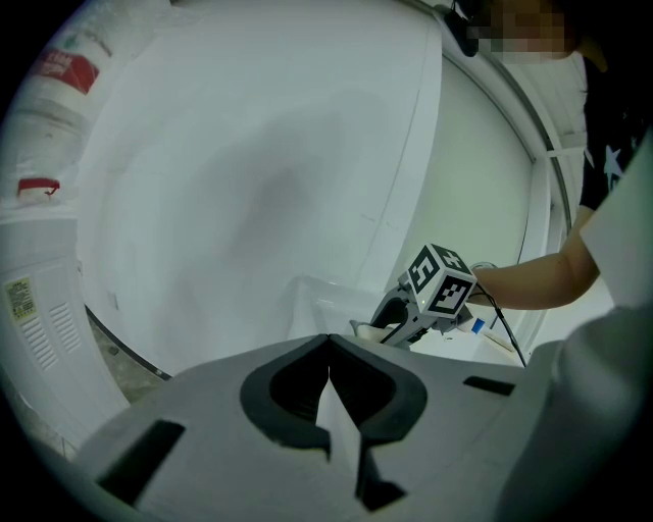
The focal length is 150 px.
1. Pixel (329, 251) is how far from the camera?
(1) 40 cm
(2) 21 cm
(1) 40 cm
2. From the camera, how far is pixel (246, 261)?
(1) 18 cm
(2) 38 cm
(2) 38 cm
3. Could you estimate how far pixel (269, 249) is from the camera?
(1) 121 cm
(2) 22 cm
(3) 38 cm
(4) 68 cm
(3) 38 cm
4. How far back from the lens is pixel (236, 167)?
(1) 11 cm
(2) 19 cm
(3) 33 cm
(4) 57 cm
(3) 33 cm
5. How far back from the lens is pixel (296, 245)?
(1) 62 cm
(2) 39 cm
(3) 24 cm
(2) 39 cm
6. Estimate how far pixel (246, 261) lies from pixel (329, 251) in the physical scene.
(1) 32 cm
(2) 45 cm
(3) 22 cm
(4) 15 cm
(3) 22 cm
